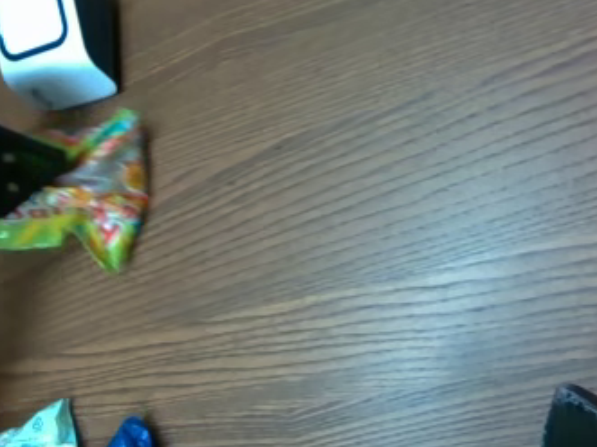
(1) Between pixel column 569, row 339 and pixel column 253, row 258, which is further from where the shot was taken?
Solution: Pixel column 253, row 258
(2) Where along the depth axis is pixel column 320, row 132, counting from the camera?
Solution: 43.6 cm
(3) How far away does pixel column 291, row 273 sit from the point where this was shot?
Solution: 42.8 cm
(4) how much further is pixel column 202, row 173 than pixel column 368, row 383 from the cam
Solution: 6.7 cm
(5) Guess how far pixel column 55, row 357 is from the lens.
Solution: 48.8 cm
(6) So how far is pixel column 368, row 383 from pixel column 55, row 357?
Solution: 26.9 cm
